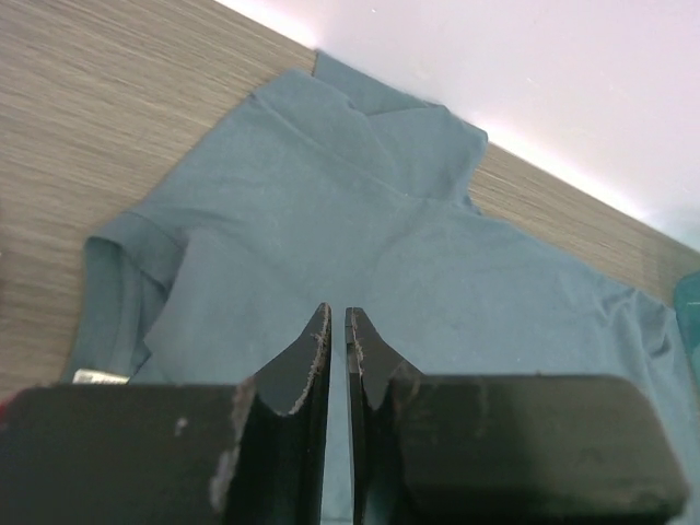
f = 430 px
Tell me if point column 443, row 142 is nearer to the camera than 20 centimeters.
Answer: no
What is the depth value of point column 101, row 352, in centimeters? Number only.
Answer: 24.5
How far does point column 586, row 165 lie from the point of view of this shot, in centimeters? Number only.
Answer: 49.1
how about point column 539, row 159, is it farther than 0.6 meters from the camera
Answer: no
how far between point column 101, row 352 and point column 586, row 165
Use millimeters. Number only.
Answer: 511
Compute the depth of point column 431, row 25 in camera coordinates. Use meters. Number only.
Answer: 0.355
